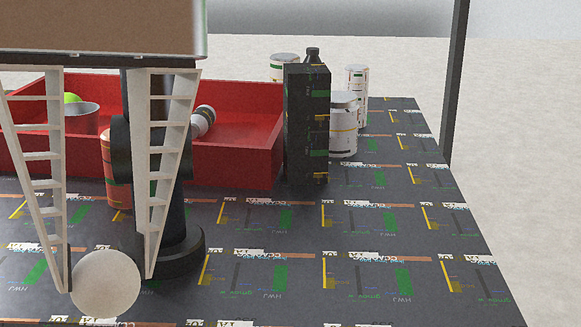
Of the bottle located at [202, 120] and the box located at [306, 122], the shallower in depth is the box.
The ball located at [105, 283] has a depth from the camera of 13.3 inches.
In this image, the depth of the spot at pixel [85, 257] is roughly 13.7 inches.
